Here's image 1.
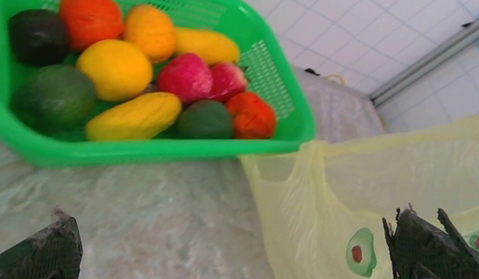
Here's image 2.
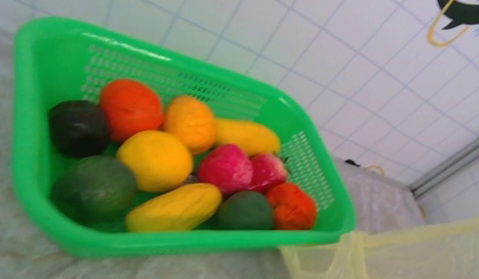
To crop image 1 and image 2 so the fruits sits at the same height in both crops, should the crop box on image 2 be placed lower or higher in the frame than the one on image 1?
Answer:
Lower.
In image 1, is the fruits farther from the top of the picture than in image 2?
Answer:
No.
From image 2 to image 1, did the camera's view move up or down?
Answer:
Down.
